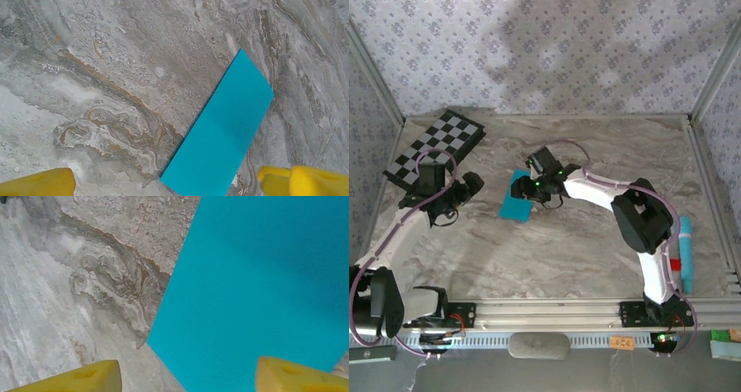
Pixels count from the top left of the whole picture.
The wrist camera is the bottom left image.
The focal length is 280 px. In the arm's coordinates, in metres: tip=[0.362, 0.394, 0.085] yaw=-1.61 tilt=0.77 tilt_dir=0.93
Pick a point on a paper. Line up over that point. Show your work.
Paper: pixel (291, 254)
Going straight down, the gripper lands at: (256, 335)
Gap right in the image ≈ 0.016 m
Gap up in the image ≈ 0.039 m
Image right, in the arm's axes = (cos(yaw), sin(yaw)) = (cos(-1.61), sin(-1.61)) = (-0.039, -0.999)
Image up, in the arm's axes = (-sin(yaw), cos(yaw)) = (0.999, -0.039)
Move = gap right × image right + gap up × image up = 0.016 × (-0.039, -0.999) + 0.039 × (0.999, -0.039) = (0.038, -0.018) m
Goal = tip + move = (0.362, 0.394) + (0.038, -0.018) = (0.400, 0.376) m
Distance to move = √(0.038² + (-0.018)²) = 0.042 m
Already lined up (within 0.02 m)? 0.042 ≥ 0.02, so no
